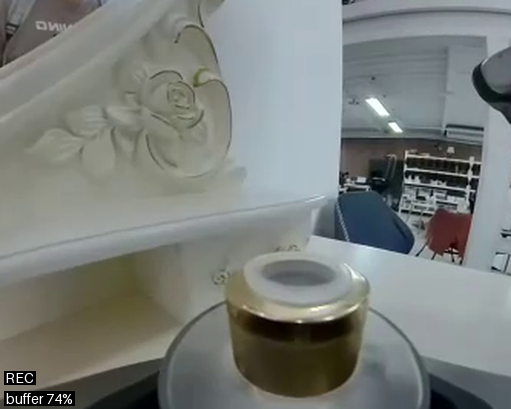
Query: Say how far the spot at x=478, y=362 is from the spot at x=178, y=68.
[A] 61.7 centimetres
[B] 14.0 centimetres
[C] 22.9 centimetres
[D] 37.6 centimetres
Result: [D] 37.6 centimetres
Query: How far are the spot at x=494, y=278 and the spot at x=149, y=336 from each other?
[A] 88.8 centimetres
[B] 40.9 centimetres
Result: [B] 40.9 centimetres
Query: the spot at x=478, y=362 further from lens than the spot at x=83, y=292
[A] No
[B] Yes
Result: [A] No
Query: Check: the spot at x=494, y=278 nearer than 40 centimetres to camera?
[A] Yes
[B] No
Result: [A] Yes
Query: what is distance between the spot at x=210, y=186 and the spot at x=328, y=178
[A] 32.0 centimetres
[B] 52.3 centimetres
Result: [B] 52.3 centimetres
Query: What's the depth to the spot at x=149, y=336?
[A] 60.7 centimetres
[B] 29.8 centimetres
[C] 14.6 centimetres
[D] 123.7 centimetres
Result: [C] 14.6 centimetres
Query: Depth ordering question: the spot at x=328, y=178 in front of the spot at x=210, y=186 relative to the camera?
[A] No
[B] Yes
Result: [A] No
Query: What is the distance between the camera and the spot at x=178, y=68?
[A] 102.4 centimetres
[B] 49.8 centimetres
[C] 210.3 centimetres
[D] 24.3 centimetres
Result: [D] 24.3 centimetres
